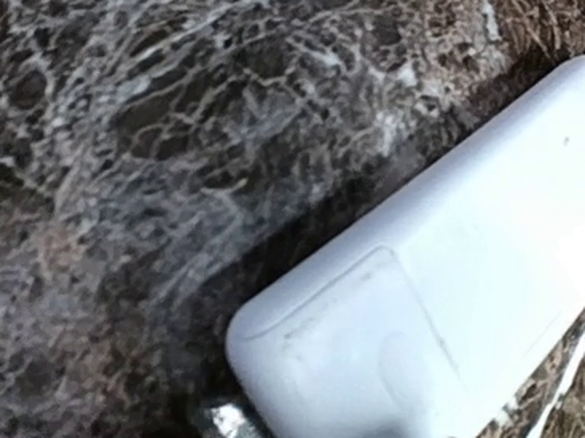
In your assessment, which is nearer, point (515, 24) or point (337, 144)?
point (337, 144)

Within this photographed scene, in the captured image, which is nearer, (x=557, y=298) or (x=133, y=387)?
(x=133, y=387)

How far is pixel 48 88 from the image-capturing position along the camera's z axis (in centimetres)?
9.0

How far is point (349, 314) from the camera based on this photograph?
95mm

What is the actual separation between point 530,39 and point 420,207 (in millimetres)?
81

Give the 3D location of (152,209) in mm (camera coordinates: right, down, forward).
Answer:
(-26, -2, 98)

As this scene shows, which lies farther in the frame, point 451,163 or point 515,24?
point 515,24

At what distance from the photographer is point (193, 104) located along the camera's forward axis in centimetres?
10.2

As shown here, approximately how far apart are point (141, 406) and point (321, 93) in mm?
73

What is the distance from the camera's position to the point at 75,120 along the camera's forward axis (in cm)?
9.2

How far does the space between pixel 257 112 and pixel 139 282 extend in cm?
4.0

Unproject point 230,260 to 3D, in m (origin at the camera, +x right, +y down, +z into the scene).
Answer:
(-0.012, 0.008, 0.104)

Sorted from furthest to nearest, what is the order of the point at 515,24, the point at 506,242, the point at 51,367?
1. the point at 515,24
2. the point at 506,242
3. the point at 51,367

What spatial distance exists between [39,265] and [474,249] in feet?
0.272

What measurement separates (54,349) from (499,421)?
0.111m

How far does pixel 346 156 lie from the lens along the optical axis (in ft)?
0.381

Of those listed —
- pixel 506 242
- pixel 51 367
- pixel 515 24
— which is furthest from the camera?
pixel 515 24

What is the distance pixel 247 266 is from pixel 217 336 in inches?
0.58

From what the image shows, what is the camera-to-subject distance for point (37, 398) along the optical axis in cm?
8.8

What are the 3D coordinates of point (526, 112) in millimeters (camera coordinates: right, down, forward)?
(54, -24, 117)

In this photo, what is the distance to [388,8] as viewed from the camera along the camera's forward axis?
123 mm

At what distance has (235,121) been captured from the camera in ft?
0.347

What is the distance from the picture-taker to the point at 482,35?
13.6cm
